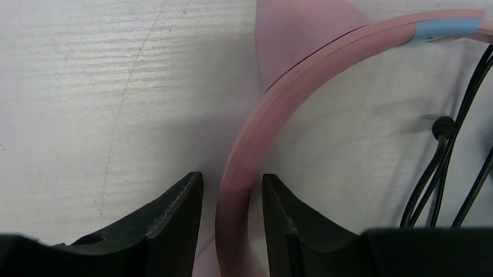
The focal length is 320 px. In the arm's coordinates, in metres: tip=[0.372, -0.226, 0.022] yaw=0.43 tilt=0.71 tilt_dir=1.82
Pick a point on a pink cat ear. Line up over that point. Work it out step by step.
Pink cat ear: at (302, 16)
Where the gripper would land: (232, 179)
Offset right in the image ≈ 0.030 m
Offset up in the image ≈ 0.072 m
Image right, in the arm's axes = (cos(yaw), sin(yaw)) = (cos(0.43), sin(0.43)) = (0.909, 0.417)
Image up, in the arm's axes = (-sin(yaw), cos(yaw)) = (-0.417, 0.909)
Move = offset right × image right + offset up × image up = 0.030 × (0.909, 0.417) + 0.072 × (-0.417, 0.909) = (-0.003, 0.078) m
Goal = tip + move = (0.372, -0.226) + (-0.003, 0.078) = (0.369, -0.148) m
Length of the move = √((-0.003)² + 0.078²) = 0.078 m
Already lined up (within 0.02 m)? 0.078 ≥ 0.02, so no
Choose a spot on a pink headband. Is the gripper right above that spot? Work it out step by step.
Pink headband: at (314, 35)
Where the gripper would land: (232, 179)
Offset right in the image ≈ 0.034 m
Offset up in the image ≈ 0.064 m
Image right, in the arm's axes = (cos(yaw), sin(yaw)) = (cos(0.43), sin(0.43)) = (0.909, 0.417)
Image up, in the arm's axes = (-sin(yaw), cos(yaw)) = (-0.417, 0.909)
Move = offset right × image right + offset up × image up = 0.034 × (0.909, 0.417) + 0.064 × (-0.417, 0.909) = (0.004, 0.072) m
Goal = tip + move = (0.372, -0.226) + (0.004, 0.072) = (0.376, -0.154) m
Length of the move = √(0.004² + 0.072²) = 0.072 m
Lined up (within 0.02 m)? 0.072 ≥ 0.02, so no
